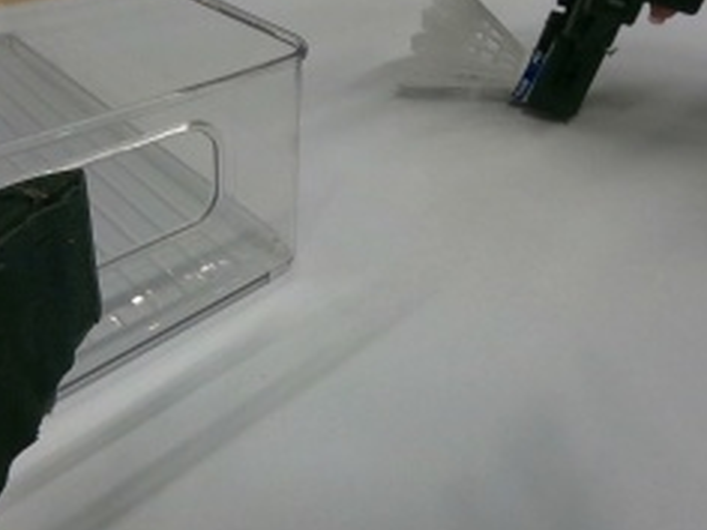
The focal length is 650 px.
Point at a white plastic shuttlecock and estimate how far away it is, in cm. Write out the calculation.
Position in the image: (465, 61)
Edges: (424, 30), (519, 75)
Size in the image = √((519 - 424)² + (75 - 30)²) = 105 px
True size ≈ 5.3 cm
Distance = focal length × true size / size in the image = 650 × 5.3 / 105 = 32.8 cm
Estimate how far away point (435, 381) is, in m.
0.185
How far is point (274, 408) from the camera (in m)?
0.174
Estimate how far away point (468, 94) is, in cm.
34.5
